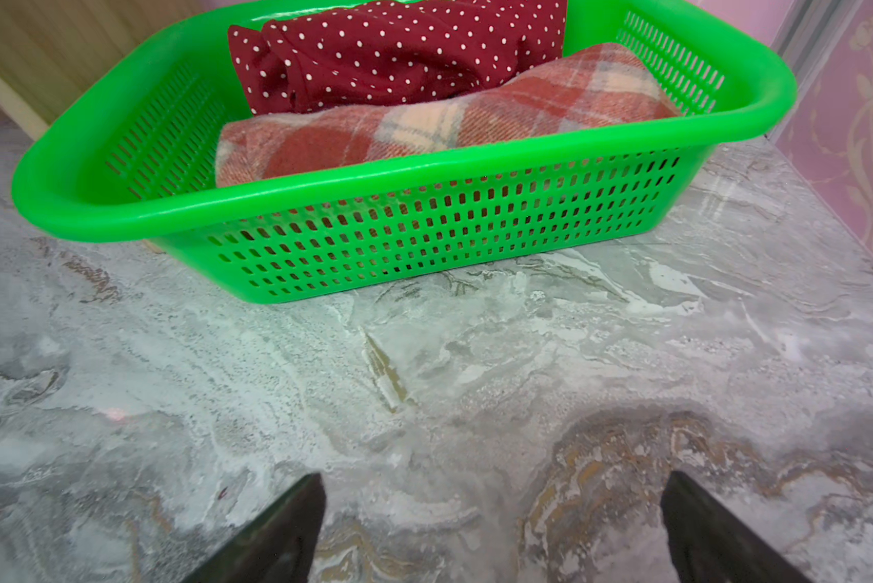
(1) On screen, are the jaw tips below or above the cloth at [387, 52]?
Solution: below
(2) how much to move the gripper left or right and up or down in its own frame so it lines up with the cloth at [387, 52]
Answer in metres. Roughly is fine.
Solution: left 0.07 / up 0.12
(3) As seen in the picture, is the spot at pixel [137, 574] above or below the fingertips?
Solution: below
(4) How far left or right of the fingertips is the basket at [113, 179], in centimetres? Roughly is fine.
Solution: left 19
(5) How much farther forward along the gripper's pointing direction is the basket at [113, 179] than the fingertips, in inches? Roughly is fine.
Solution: 5
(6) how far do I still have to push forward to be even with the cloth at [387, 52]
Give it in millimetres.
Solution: 231
